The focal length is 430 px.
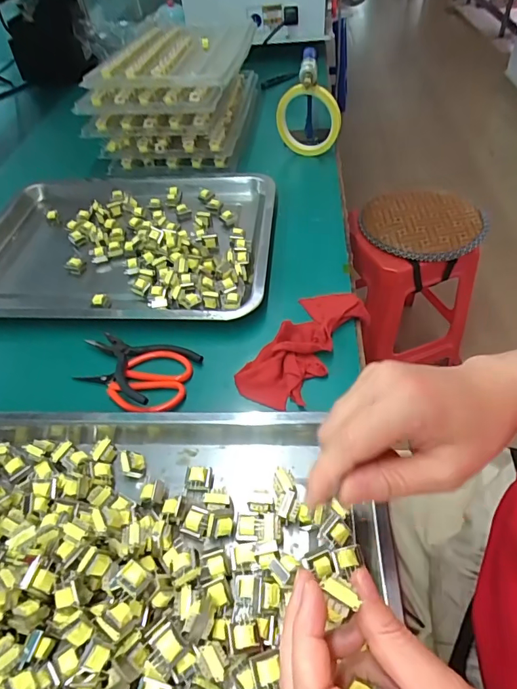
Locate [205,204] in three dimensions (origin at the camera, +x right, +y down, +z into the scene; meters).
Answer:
(-0.074, -0.195, 0.600)

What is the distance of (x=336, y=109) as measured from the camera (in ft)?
1.97

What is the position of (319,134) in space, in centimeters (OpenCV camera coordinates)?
(10.0, -34.4, 70.6)

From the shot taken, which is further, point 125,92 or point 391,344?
point 391,344

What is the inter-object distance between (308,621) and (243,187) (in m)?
0.56

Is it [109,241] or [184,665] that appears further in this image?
[109,241]

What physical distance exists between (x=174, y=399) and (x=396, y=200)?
886 mm

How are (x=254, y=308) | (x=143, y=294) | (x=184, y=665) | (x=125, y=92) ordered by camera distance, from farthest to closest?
(x=125, y=92) → (x=143, y=294) → (x=254, y=308) → (x=184, y=665)

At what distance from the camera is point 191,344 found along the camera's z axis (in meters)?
0.44

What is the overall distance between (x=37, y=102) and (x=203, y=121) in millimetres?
658

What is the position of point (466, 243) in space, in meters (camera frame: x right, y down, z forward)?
(0.453, -0.221, 0.941)

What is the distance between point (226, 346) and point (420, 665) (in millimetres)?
303

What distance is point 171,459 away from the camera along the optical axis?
0.36 metres

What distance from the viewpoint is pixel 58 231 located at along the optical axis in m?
0.60

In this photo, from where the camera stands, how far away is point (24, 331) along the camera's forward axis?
477mm

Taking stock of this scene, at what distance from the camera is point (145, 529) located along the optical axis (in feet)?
1.02

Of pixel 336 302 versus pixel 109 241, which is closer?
pixel 336 302

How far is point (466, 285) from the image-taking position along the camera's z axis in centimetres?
103.1

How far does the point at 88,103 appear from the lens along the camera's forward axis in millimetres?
615

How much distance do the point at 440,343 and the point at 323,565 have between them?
971mm

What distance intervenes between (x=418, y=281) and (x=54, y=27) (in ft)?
3.10

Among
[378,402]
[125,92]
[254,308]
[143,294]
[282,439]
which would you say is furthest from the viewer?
[125,92]

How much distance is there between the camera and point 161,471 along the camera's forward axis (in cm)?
35.8
